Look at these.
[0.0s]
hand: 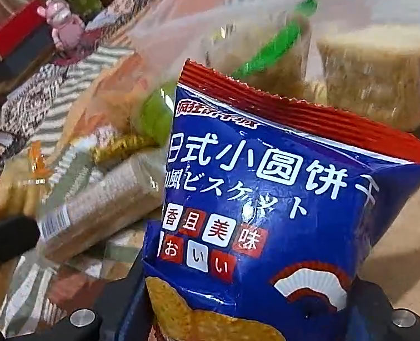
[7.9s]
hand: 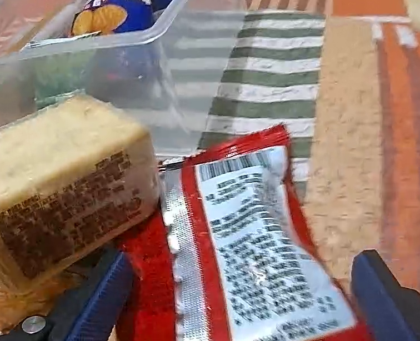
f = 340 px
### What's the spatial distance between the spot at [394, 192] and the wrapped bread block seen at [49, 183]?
134 mm.

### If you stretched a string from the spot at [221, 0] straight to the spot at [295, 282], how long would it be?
153 mm.

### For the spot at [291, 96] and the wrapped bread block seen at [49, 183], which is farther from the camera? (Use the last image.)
The spot at [291, 96].

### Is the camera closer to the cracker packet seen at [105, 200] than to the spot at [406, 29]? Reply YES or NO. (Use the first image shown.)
NO.

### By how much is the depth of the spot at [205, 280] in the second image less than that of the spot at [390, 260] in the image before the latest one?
29 mm.

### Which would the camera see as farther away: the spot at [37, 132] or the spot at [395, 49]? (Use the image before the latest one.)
The spot at [37, 132].

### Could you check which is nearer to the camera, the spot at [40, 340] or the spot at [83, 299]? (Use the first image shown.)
The spot at [40, 340].

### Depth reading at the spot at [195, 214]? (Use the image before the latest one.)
93 mm.

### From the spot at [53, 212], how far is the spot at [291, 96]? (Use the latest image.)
132 mm.

